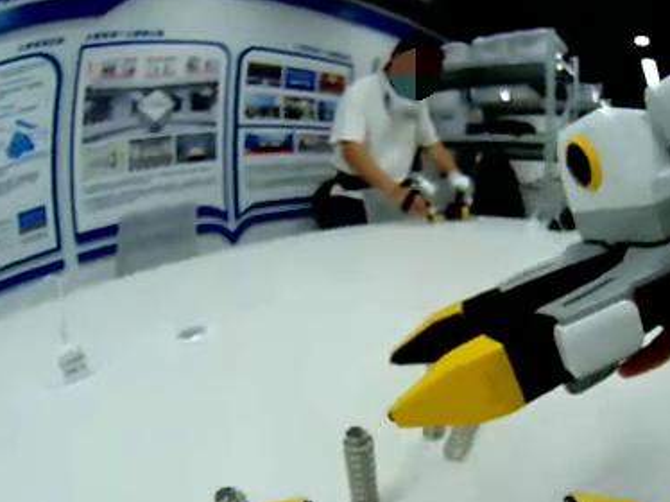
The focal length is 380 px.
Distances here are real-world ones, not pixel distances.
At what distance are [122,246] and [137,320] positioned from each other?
1269 millimetres

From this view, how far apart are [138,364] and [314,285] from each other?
338 mm

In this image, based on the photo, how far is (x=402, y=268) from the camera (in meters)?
0.759

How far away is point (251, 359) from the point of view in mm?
393

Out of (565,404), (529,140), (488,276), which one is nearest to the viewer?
(565,404)

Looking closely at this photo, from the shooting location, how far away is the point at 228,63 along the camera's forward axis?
2143mm

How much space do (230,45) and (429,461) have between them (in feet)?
8.255

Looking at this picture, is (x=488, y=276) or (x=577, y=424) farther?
(x=488, y=276)

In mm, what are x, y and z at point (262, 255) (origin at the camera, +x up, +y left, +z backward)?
(-7, 193, -997)

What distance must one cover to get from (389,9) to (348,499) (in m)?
3.549

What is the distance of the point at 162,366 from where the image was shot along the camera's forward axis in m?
0.389

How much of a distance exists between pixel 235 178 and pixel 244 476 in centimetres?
228.7

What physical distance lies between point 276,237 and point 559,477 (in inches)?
98.39

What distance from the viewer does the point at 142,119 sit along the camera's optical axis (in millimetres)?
1876

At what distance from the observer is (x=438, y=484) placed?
0.629 feet

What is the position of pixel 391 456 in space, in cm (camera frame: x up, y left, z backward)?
(-13.6, -3.3, -22.5)

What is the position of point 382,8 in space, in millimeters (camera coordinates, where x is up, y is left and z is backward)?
(2135, -251, -2826)

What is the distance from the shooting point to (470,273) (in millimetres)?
685

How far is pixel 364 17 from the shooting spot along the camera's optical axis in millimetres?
2727

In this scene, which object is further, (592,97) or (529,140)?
(592,97)

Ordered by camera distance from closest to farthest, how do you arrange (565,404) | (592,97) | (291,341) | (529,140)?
(565,404), (291,341), (529,140), (592,97)

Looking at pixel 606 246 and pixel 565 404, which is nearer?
pixel 606 246

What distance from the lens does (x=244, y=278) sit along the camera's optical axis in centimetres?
75.0
